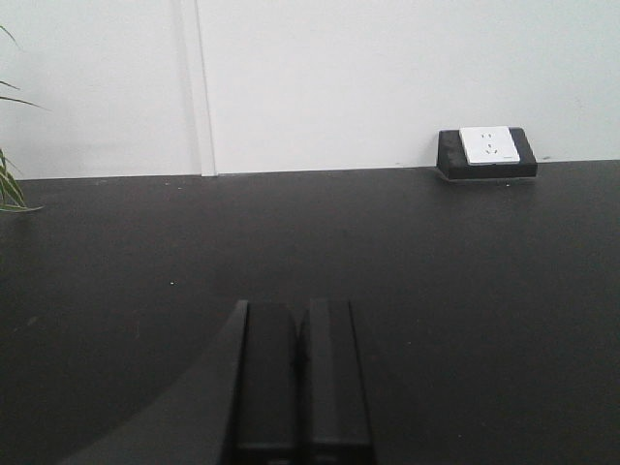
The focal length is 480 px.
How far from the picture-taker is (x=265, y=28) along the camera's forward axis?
80.8 cm

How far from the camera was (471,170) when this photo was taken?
2.618ft

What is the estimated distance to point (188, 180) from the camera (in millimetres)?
870

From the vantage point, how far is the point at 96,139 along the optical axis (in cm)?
88.4

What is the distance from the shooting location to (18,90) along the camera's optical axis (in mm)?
852

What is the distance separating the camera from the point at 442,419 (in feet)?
1.062

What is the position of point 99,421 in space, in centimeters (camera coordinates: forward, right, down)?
(33.5, -13.7, 14.6)

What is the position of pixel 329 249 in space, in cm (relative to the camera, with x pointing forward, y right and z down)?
(57.9, 3.9, 4.6)

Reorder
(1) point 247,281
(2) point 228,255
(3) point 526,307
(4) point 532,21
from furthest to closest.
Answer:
(4) point 532,21 > (2) point 228,255 > (1) point 247,281 > (3) point 526,307

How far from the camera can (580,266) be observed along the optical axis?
0.514m

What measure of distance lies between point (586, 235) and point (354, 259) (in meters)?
0.287

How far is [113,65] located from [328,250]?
1.743 ft

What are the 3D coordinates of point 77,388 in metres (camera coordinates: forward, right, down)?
(0.367, -0.167, 0.135)

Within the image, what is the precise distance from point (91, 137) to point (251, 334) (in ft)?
2.874

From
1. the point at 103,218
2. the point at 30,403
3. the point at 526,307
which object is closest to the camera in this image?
the point at 30,403

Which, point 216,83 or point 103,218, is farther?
point 216,83

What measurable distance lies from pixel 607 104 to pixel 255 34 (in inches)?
24.52

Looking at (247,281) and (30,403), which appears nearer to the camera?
(30,403)

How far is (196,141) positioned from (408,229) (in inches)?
17.53

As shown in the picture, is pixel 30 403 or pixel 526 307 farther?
pixel 526 307

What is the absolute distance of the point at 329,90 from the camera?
0.843 metres

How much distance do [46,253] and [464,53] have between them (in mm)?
707

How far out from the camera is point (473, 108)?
0.848m
